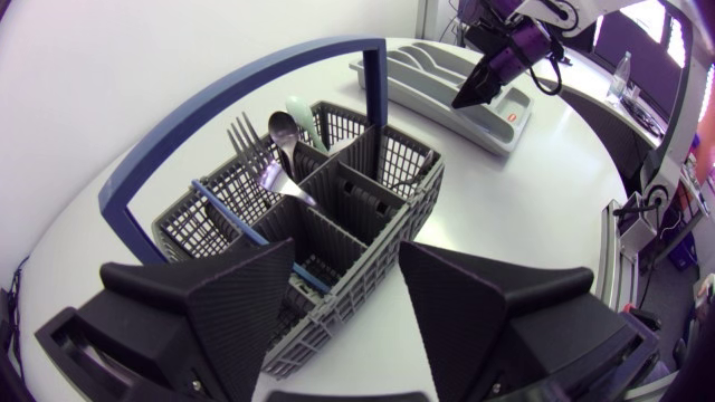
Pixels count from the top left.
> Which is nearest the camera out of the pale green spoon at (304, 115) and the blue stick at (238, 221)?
the blue stick
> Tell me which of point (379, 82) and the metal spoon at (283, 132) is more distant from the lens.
the metal spoon at (283, 132)
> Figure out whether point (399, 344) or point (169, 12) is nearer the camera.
point (399, 344)
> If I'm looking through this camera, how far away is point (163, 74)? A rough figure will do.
around 44 centimeters
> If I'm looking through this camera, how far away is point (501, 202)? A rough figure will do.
around 32 centimeters
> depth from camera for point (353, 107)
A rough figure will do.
around 47 centimeters
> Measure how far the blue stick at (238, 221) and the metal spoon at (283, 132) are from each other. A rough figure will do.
around 10 centimeters
